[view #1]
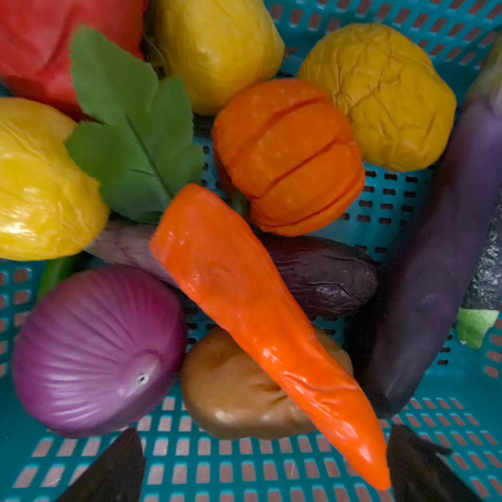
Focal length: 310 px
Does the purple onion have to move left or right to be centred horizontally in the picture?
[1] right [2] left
1

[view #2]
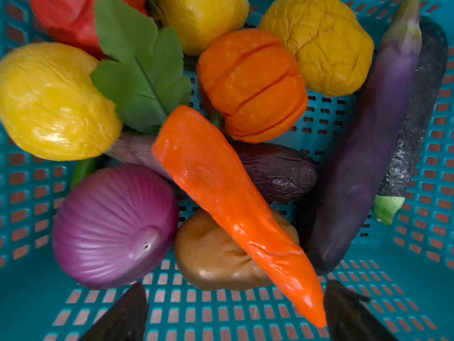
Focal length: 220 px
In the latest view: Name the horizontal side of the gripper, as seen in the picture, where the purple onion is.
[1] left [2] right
1

